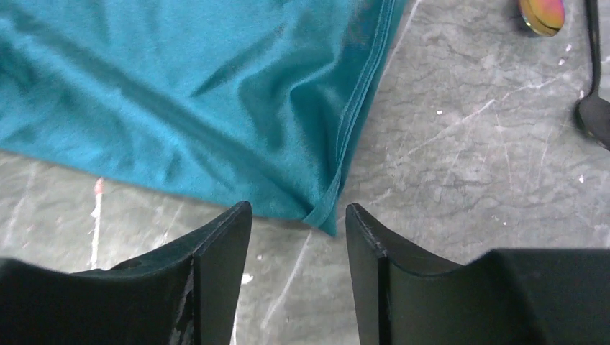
- How far are the surface at (581, 42) and the surface at (337, 93) from each other? Round it.
- Roughly 8 inches.
- depth from camera for the surface at (429, 19)
Round it.
- It's 9 inches away.
- Less than 20 inches between the lens and the surface at (98, 42)?
- yes
